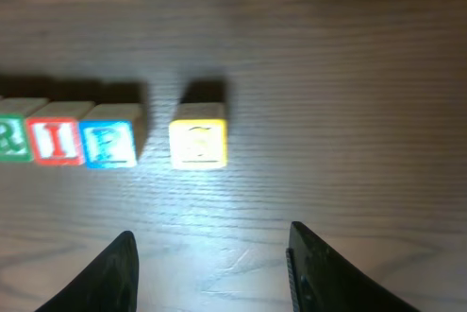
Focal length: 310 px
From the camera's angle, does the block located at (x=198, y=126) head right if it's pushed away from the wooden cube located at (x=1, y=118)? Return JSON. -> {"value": "yes"}
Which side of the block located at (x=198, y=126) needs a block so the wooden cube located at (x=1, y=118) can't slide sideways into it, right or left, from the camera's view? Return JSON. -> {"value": "left"}
